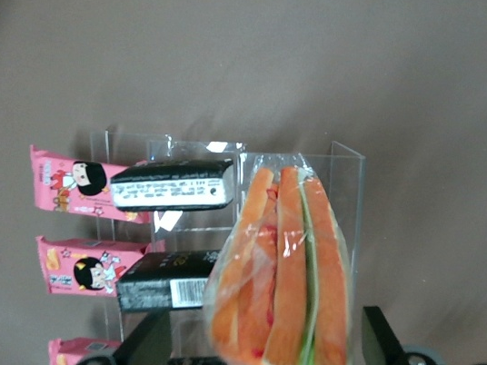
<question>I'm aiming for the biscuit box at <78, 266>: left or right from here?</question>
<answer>left</answer>
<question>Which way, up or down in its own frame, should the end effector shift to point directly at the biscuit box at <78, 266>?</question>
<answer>down</answer>
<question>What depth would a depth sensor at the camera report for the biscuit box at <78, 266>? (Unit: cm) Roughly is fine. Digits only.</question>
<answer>32</answer>
